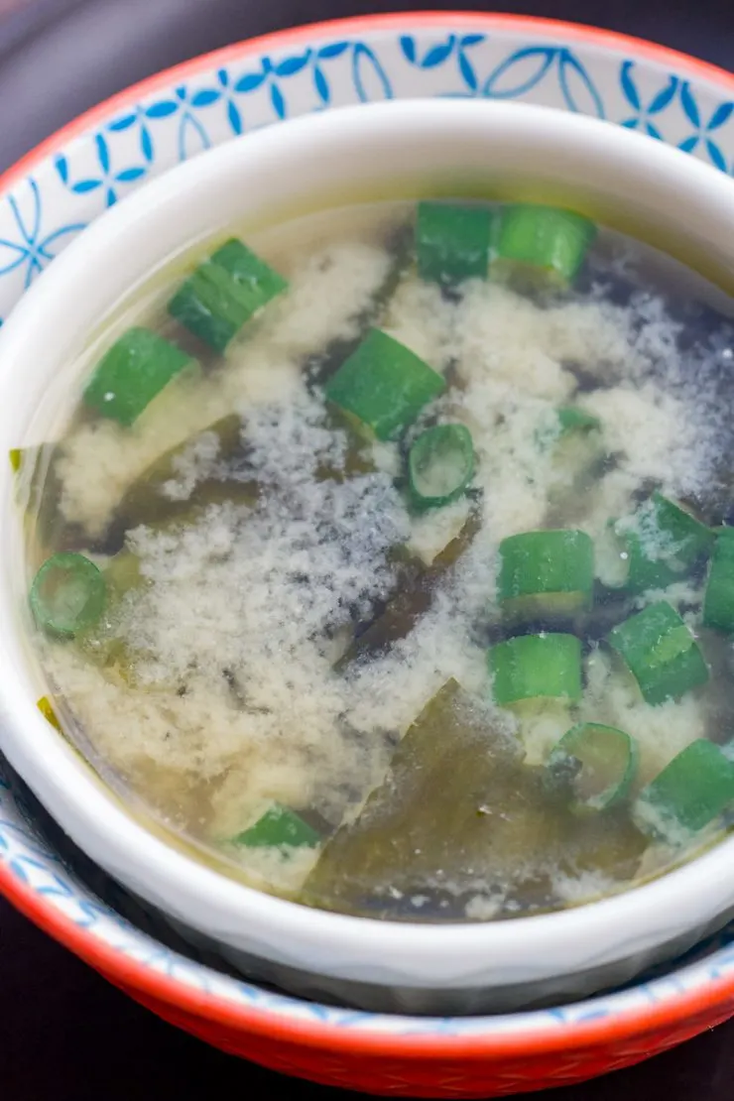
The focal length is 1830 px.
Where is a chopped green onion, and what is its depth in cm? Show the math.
Location: (383, 386)
Opposite edges: (325, 386), (444, 386)
Apparent span = 444 − 325 = 119 px
True span ≈ 1.4 cm
Distance from the camera = focal length × true span / apparent span = 1830 × 1.4 / 119 = 21.5 cm
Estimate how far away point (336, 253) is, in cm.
22.8
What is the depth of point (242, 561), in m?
0.209
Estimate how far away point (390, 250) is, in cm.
22.7
